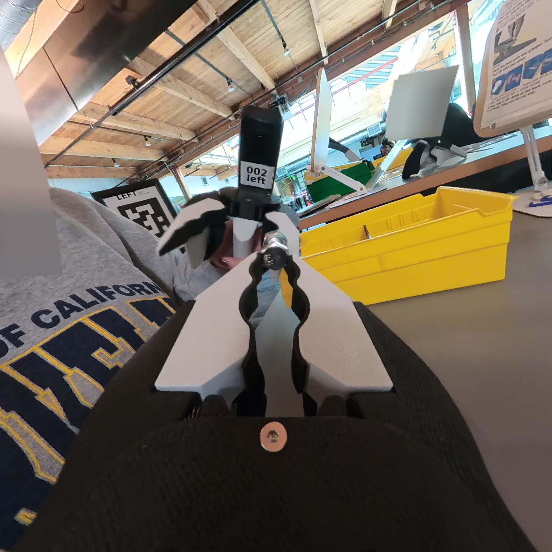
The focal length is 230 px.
- Please report the distance between the lens and the surface at x=155, y=220.
- 93.8 cm
- From the camera, how far is the surface at x=425, y=226?
- 27.7 cm
- how far the surface at x=266, y=161 from the surface at x=525, y=338
- 30.2 cm
- What is the direct line distance between the surface at x=155, y=220 and the surface at x=49, y=288?
- 79.4 cm
